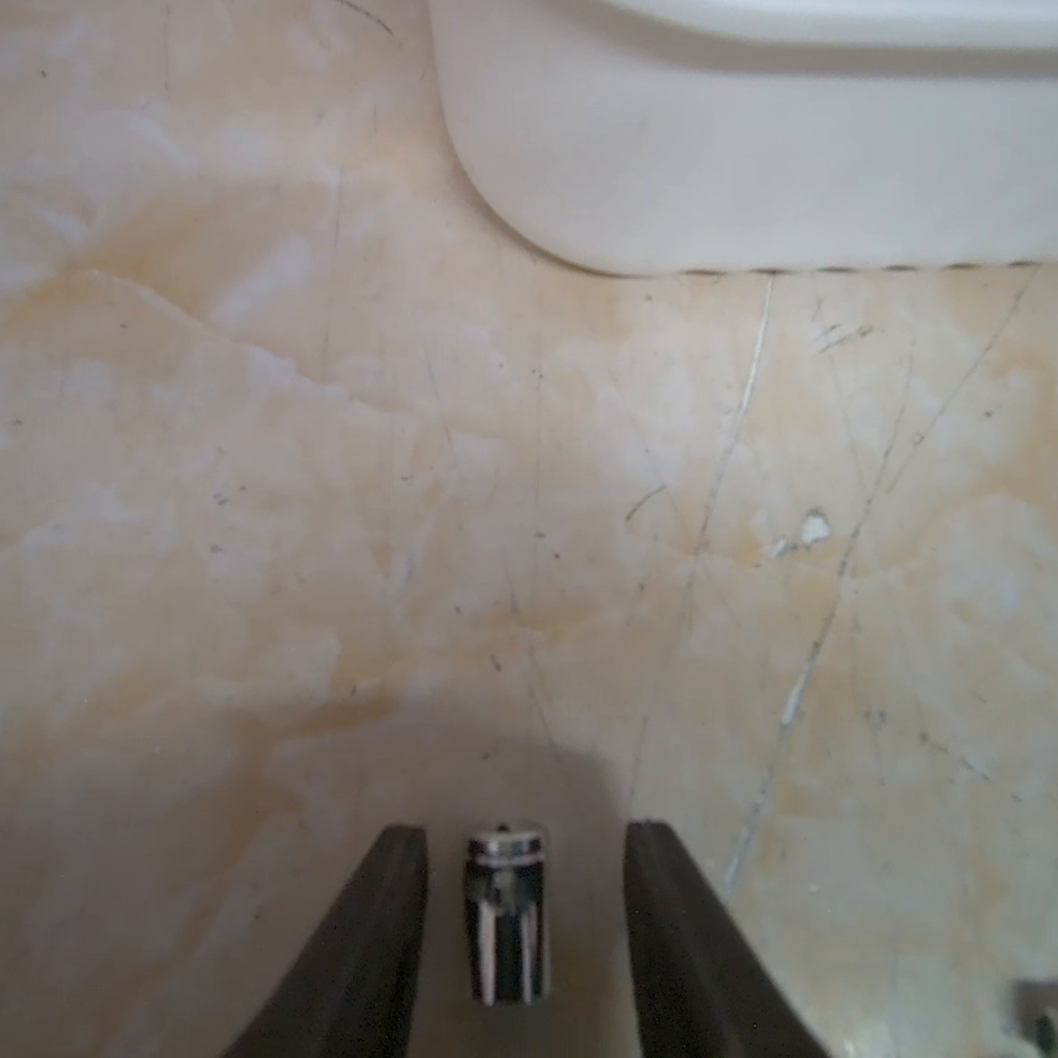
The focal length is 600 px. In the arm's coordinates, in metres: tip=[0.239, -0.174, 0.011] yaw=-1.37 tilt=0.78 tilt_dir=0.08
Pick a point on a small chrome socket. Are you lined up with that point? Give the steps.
Small chrome socket: pixel (509, 913)
Spot straight below the gripper: (523, 856)
Offset right in the picture ≈ -0.002 m
Offset up in the picture ≈ -0.007 m
Picture right, in the arm's axes = (cos(yaw), sin(yaw)) = (cos(-1.37), sin(-1.37)) = (0.199, -0.980)
Picture up, in the arm's axes = (-sin(yaw), cos(yaw)) = (0.980, 0.199)
Move = offset right × picture right + offset up × picture up = -0.002 × (0.199, -0.980) + (-0.007) × (0.980, 0.199) = (-0.007, 0.001) m
Goal = tip + move = (0.239, -0.174) + (-0.007, 0.001) = (0.232, -0.173) m
Distance to move = √((-0.007)² + 0.001²) = 0.007 m
Lined up (within 0.02 m)? 0.007 < 0.02, so yes
